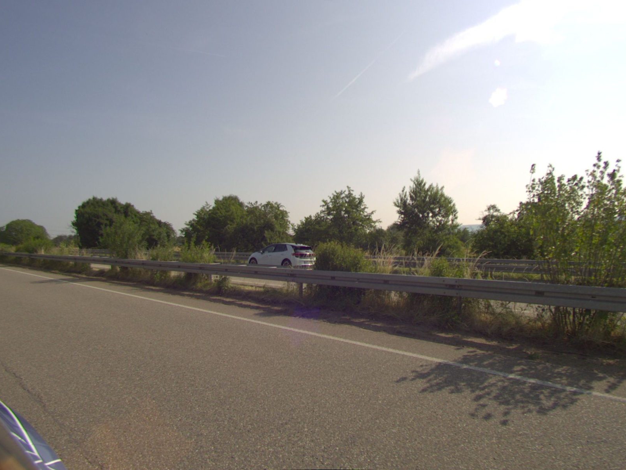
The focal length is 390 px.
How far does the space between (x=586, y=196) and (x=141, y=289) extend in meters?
11.8

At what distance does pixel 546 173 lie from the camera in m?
5.86

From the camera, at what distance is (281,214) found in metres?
55.7

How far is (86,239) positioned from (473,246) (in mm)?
67329

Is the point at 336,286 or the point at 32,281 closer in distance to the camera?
the point at 336,286

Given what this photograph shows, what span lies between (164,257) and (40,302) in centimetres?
467

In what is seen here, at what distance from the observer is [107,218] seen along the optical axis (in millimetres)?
72776

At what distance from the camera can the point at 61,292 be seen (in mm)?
11990

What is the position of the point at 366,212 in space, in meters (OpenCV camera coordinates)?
(5.30, -2.20, 38.48)

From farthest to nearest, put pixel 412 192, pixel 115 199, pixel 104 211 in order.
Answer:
pixel 115 199, pixel 104 211, pixel 412 192

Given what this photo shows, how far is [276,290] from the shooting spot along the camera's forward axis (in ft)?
38.8

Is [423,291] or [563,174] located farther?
[423,291]

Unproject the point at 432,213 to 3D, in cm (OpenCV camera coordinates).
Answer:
(1222, -212, 3915)

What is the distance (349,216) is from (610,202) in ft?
108

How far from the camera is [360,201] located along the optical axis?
38.0 meters

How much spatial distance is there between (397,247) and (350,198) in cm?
2600

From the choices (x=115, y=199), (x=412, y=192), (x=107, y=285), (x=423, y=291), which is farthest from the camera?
(x=115, y=199)

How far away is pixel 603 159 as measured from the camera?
15.8ft

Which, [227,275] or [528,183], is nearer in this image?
[528,183]

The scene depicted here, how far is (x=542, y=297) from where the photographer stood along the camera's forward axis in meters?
5.44

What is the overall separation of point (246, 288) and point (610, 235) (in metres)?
8.51

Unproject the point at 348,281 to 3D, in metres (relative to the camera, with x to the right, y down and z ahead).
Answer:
(0.72, 0.93, 7.93)

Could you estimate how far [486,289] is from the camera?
6036 millimetres
